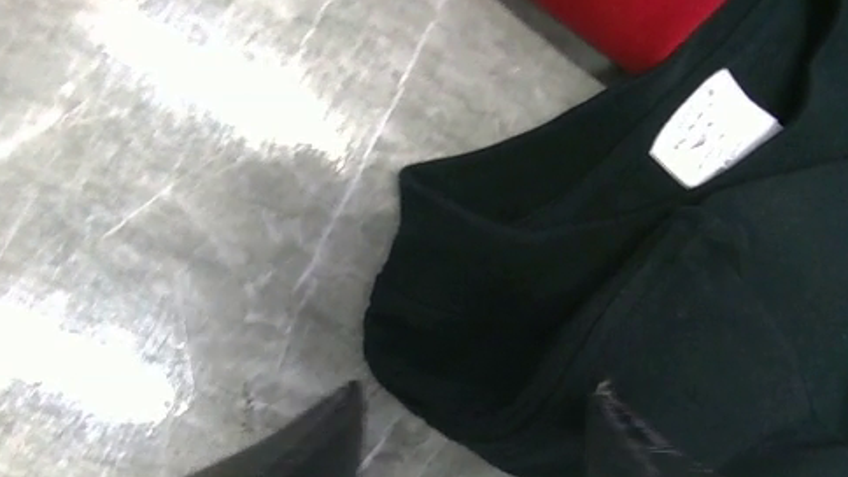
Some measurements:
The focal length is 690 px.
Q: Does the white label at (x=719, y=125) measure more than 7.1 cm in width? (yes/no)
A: No
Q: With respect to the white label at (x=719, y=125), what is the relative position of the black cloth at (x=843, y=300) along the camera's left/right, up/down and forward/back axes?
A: 4.2 cm to the right, 4.7 cm down and 1.6 cm forward
